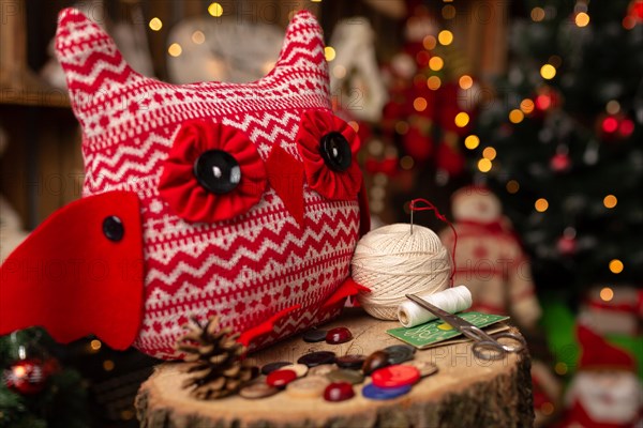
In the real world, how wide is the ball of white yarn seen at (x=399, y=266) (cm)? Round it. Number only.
8
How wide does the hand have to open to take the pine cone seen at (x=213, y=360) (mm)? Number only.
51
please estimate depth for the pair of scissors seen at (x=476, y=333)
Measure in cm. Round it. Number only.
69
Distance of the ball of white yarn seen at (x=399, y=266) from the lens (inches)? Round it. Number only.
29
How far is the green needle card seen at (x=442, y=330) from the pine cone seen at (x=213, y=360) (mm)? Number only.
194
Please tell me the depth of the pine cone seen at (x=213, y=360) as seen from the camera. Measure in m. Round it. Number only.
0.62
